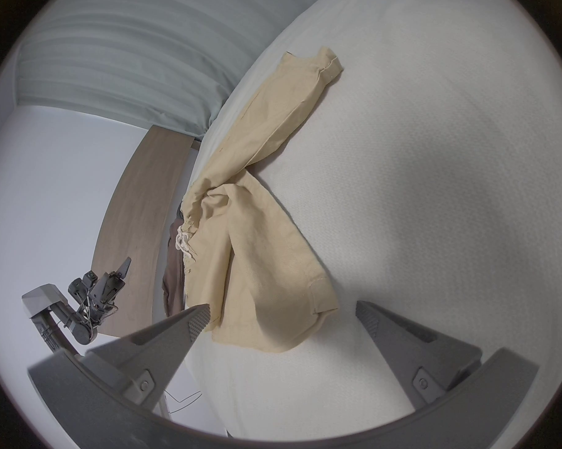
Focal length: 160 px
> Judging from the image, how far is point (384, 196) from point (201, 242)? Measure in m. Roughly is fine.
0.29 m
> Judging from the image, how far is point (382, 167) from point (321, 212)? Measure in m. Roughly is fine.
0.05 m
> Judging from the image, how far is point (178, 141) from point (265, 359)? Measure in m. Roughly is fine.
1.50 m
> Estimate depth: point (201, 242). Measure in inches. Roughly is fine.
11 in
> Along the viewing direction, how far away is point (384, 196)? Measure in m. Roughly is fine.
0.07 m
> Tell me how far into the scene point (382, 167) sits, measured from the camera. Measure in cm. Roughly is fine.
7 cm
